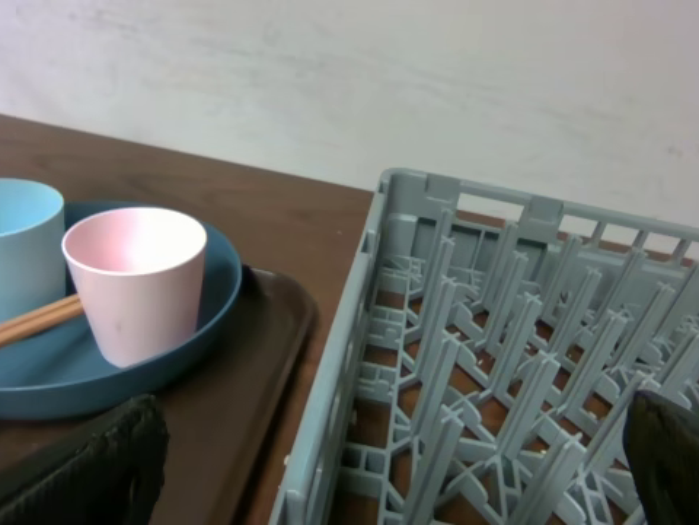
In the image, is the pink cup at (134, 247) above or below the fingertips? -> Above
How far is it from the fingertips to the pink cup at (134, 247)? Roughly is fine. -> Roughly 0.27 m
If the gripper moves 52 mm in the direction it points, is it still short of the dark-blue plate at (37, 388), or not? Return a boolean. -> True
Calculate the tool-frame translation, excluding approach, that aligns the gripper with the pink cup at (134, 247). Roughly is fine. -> 0.16 m to the left; 0.05 m down
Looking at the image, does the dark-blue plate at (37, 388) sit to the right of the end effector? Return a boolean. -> False
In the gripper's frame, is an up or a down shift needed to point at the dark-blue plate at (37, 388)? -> Down
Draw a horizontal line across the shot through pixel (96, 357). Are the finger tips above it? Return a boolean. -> False
